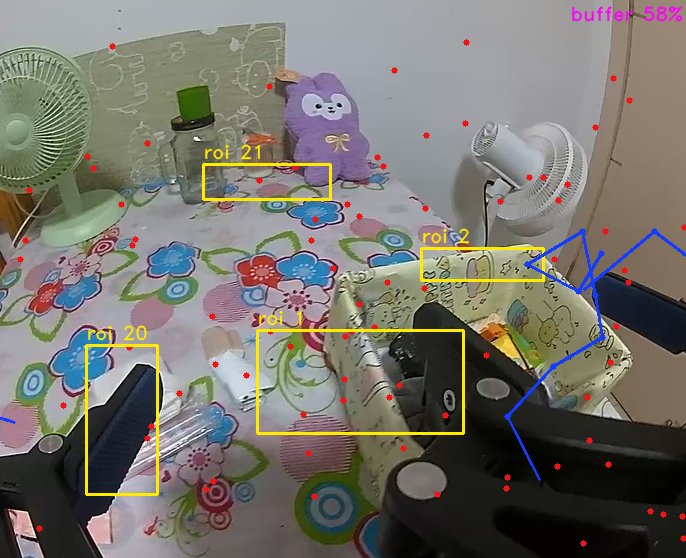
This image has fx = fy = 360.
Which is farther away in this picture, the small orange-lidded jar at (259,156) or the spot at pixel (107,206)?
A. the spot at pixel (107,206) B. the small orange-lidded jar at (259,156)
B.

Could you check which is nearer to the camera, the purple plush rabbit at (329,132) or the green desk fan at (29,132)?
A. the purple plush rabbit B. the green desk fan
B.

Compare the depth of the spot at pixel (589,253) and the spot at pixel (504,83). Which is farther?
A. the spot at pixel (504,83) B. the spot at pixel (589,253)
B.

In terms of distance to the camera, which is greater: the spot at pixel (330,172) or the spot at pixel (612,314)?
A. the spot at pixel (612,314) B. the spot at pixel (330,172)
B.

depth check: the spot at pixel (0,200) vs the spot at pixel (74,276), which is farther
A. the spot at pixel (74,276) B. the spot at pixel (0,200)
B.

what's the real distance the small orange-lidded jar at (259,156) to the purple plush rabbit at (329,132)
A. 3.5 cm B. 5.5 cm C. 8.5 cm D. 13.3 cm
D.

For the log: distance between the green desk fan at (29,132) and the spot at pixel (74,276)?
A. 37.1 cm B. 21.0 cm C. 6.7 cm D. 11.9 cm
B.

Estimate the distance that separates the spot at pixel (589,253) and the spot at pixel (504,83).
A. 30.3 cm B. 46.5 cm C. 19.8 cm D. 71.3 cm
D.

